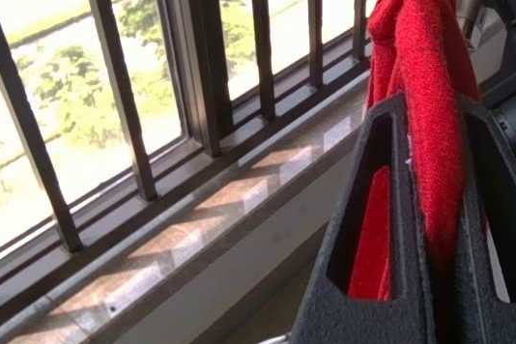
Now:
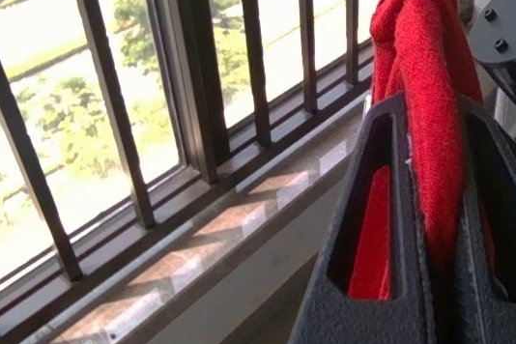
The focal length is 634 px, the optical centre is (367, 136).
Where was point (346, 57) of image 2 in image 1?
[353, 31]
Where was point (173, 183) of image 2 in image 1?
[175, 155]
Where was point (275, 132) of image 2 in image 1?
[280, 106]
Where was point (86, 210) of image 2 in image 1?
[86, 180]
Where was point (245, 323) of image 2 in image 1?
[245, 298]
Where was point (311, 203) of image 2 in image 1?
[314, 179]
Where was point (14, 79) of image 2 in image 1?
[13, 46]
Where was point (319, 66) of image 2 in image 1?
[326, 39]
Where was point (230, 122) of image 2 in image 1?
[234, 94]
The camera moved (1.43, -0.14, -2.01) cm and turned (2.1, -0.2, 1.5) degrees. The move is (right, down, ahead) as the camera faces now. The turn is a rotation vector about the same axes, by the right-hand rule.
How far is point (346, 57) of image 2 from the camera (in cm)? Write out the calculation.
Match in image 1: (353, 31)
Lens distortion: small
With the camera's turn undone = (353, 31) rotated by (-2.1, 0.2, -1.5) degrees = (353, 55)
Disparity in x = 353 - 346 = 7 px, too small to triangulate
Estimated depth ~ 130.6 cm
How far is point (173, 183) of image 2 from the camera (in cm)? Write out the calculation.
Match in image 1: (175, 155)
Lens distortion: small
With the camera's turn undone = (175, 155) rotated by (-2.1, 0.2, -1.5) degrees = (178, 183)
Disparity in x = 178 - 173 = 5 px, too small to triangulate
Estimated depth ~ 106.8 cm
